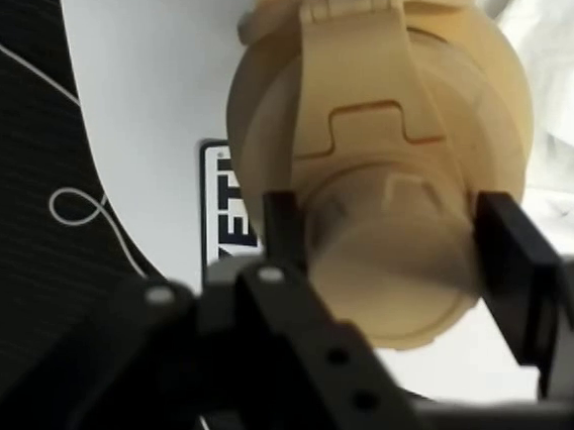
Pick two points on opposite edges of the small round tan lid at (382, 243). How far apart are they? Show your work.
Real size ≈ 4.1 cm
Edges: (334, 181), (448, 327)
Size in pixels = sqrt((448 - 334)^2 + (327 - 181)^2) = 185 px
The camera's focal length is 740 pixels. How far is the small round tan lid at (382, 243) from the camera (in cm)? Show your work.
Depth = focal length * real size / size in pixels = 740 * 4.1 / 185 = 16.4 cm
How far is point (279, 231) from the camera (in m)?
0.14
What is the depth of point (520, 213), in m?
0.15
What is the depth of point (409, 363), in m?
0.46
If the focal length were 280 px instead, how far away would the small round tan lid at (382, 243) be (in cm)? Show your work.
Depth = focal length * real size / size in pixels = 280 * 4.1 / 185 = 6.2 cm
